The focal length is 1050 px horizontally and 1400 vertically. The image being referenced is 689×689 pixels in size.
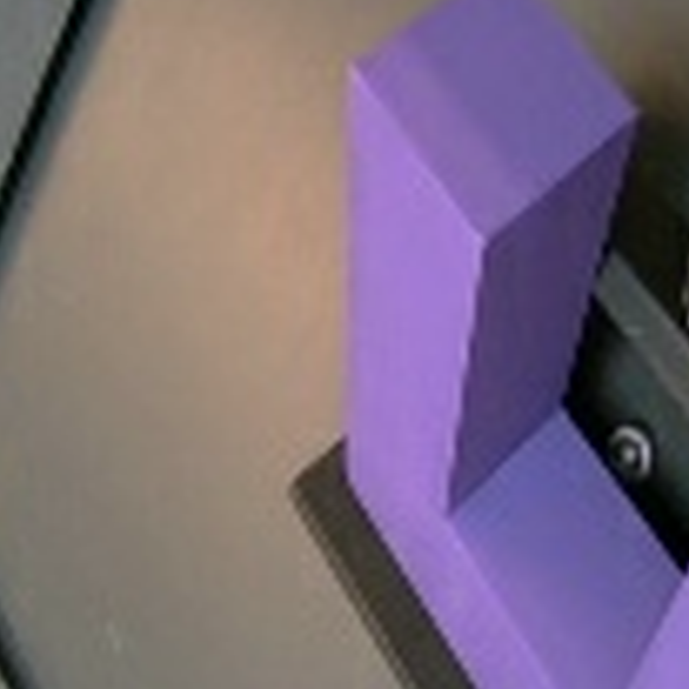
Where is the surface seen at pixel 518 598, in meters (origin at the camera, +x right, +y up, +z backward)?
(0.031, -0.033, -0.184)

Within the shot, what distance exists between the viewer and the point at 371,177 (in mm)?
158

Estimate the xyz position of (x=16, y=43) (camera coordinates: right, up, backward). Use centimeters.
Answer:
(-9.9, 6.9, -32.5)

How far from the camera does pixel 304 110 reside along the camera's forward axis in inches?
10.84

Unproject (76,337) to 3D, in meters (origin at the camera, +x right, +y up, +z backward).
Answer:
(-0.083, 0.002, -0.336)

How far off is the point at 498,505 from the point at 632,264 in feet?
0.139

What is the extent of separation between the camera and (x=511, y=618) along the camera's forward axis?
0.600 ft

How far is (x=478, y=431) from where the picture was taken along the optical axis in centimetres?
17.6

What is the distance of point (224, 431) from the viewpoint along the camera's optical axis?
29.8cm

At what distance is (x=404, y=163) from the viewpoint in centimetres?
14.7

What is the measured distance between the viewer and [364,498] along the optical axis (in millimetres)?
227

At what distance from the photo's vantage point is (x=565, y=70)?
14.8cm

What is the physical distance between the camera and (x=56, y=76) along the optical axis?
34.2 cm

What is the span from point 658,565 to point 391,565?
0.198ft

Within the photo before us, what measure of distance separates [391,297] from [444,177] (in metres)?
0.032
